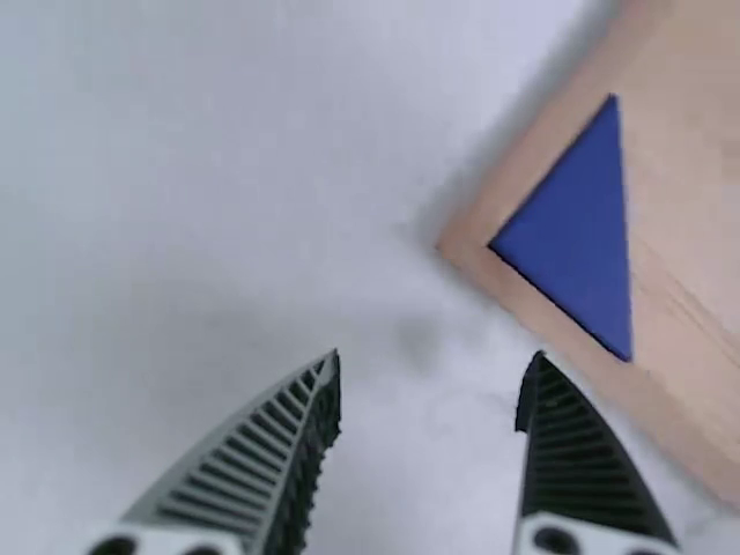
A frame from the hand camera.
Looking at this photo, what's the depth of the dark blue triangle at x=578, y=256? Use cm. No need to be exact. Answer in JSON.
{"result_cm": 13}

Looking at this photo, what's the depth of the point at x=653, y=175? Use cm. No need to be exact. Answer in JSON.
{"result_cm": 14}

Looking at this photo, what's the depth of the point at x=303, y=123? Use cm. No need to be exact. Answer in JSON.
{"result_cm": 14}

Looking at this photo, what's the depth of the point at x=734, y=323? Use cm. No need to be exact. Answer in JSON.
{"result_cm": 14}

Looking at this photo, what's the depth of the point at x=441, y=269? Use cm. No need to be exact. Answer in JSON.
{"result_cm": 14}

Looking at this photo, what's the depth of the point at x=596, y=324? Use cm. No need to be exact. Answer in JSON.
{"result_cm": 14}

